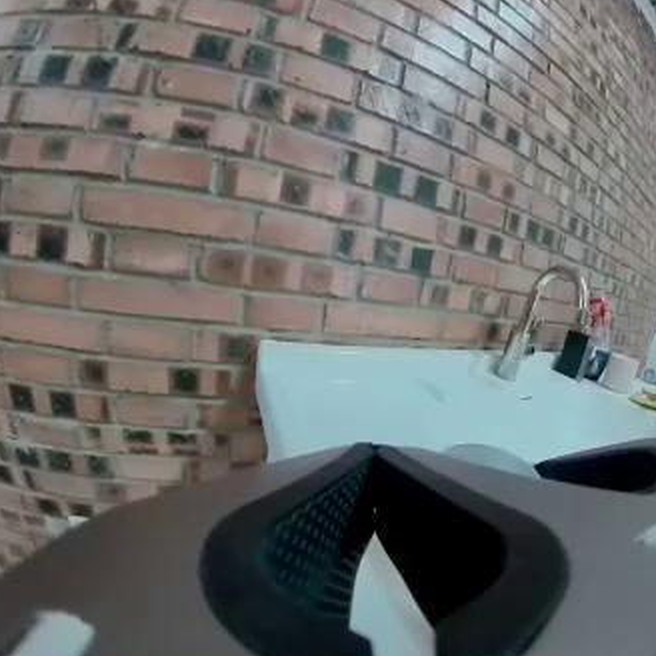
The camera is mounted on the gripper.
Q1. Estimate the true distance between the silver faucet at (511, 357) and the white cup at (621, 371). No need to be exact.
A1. The distance is about 40 cm.

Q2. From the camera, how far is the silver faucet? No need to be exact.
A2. Roughly 60 cm.

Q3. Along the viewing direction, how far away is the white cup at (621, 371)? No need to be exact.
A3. Somewhere near 67 cm.

